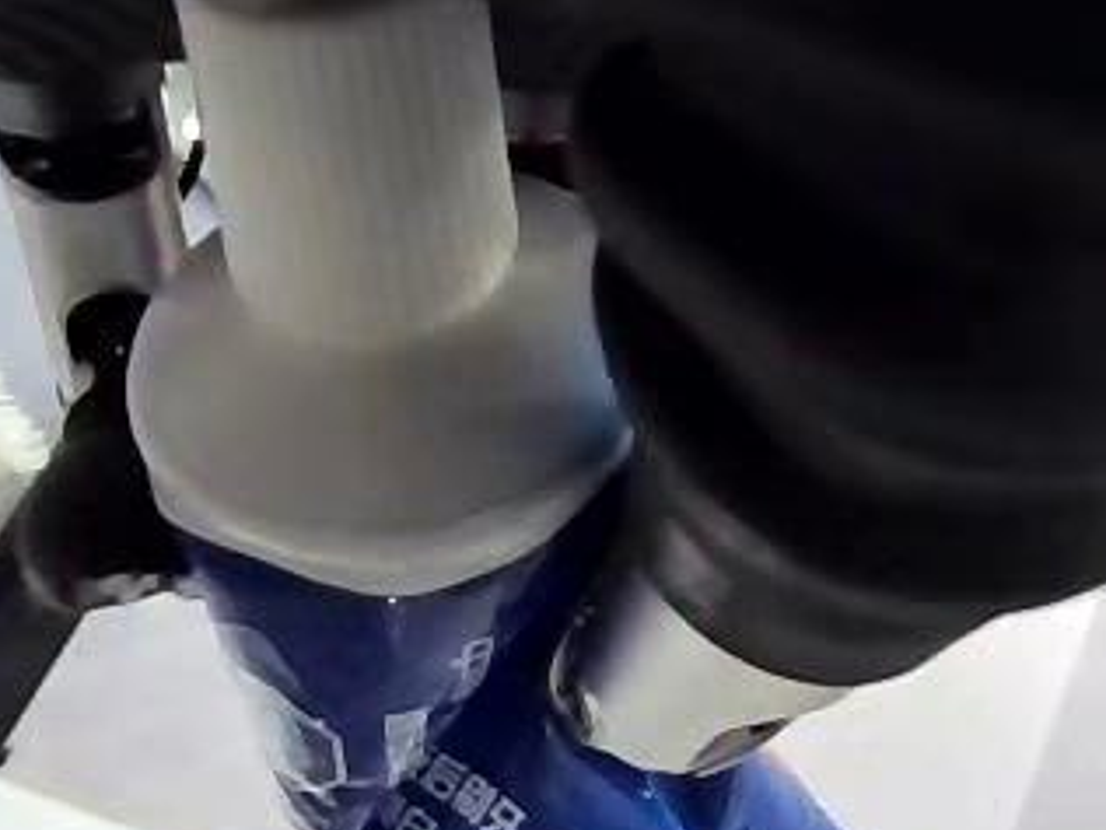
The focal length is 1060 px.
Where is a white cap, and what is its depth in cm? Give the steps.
Position in the image: (344, 68)
Endpoints: (207, 144), (495, 85)
Span in the image = √((495 − 207)² + (144 − 85)²) = 294 px
Actual span ≈ 2.0 cm
Depth = focal length × actual span / span in the image = 1060 × 2.0 / 294 = 7.2 cm
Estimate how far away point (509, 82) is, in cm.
7.8
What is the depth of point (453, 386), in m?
0.081
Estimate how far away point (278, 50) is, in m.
0.066
